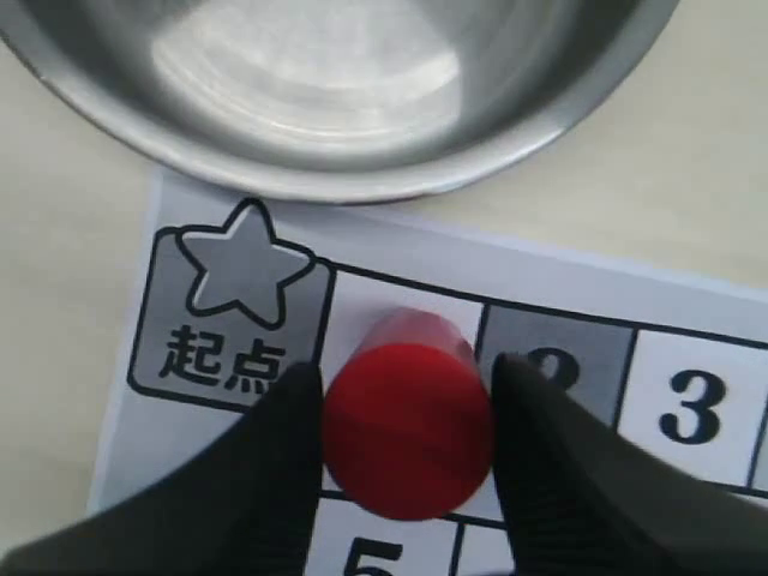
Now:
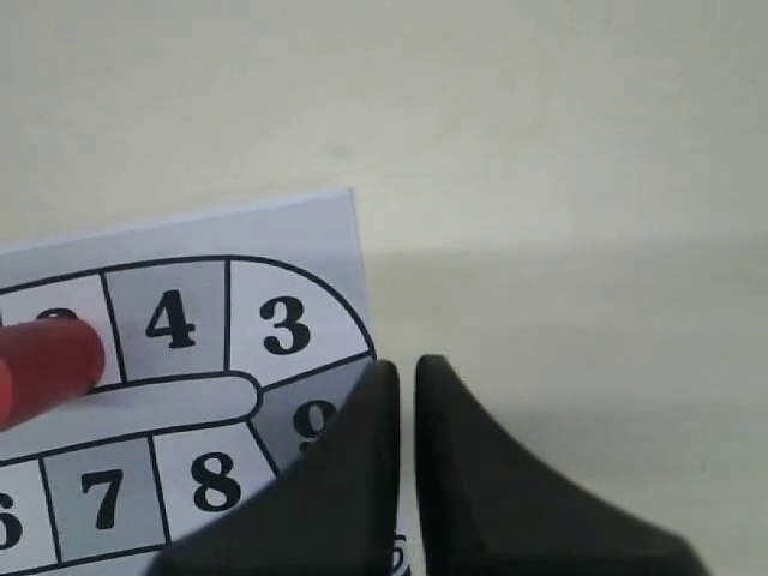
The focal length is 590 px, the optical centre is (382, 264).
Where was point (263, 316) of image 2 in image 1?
out of view
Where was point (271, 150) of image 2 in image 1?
out of view
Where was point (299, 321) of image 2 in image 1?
out of view
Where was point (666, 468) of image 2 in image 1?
out of view
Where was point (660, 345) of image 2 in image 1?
out of view
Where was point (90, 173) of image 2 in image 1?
out of view
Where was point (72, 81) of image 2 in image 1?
out of view
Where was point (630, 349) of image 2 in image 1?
out of view
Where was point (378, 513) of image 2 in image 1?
on the gripper
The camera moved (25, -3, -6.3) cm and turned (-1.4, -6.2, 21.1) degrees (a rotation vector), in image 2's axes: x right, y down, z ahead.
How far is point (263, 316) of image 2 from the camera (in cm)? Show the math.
Same point in image 1: out of view, so can't triangulate
Estimated depth ≈ 23.2 cm
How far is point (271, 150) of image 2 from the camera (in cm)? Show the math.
Same point in image 1: out of view, so can't triangulate
Estimated depth ≈ 22.9 cm
